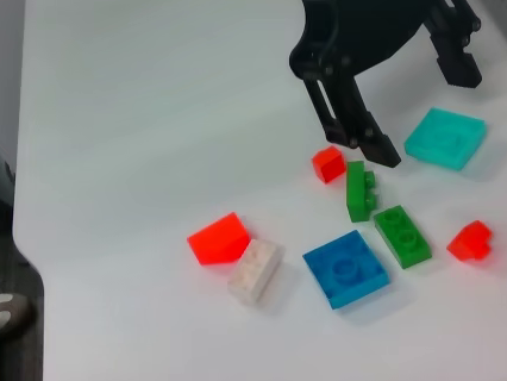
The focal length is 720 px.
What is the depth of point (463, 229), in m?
0.357
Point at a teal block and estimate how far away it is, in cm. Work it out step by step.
Pixel: (444, 138)
Endpoints: (414, 129), (477, 147)
Size in the image = √((477 - 414)² + (147 - 129)²) = 66 px
True size ≈ 3.5 cm
Distance from the camera = focal length × true size / size in the image = 720 × 3.5 / 66 = 38.2 cm
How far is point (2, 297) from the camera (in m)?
1.384
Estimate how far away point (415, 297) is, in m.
0.351
